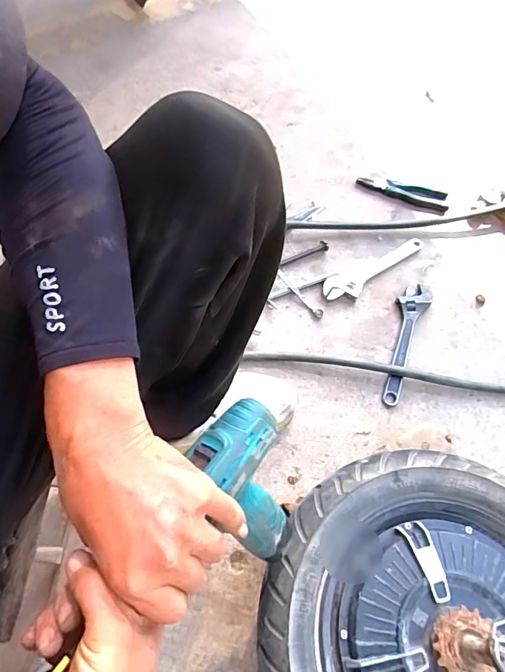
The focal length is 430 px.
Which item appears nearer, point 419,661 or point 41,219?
point 41,219

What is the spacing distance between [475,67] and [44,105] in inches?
44.77

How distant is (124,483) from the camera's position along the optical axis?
0.859ft

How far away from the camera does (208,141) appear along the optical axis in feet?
0.965

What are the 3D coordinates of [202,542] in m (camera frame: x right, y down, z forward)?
(-0.032, 0.133, 0.275)

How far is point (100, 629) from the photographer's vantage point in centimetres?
24.7

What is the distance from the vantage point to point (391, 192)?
917 millimetres

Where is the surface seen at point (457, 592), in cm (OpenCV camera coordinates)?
(20.7, 25.9, 43.4)

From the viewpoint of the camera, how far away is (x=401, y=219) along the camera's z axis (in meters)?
0.881

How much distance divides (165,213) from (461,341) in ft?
2.130

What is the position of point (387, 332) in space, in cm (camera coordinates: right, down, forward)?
(24.3, -0.6, 77.4)

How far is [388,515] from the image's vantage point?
1.599 feet

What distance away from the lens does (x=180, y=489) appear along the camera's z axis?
271 mm

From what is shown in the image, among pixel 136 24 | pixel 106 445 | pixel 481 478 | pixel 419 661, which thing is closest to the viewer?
pixel 106 445

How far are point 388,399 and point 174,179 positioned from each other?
54.3 cm

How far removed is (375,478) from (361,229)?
540mm

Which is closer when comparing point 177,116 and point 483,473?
point 177,116

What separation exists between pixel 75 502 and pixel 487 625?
413mm

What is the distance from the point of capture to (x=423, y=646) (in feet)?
1.351

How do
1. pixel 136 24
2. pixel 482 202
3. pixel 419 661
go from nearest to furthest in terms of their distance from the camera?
pixel 419 661 < pixel 482 202 < pixel 136 24

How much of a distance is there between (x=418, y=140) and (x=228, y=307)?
4.109 feet

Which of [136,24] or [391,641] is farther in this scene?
[136,24]

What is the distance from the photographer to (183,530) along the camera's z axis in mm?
260
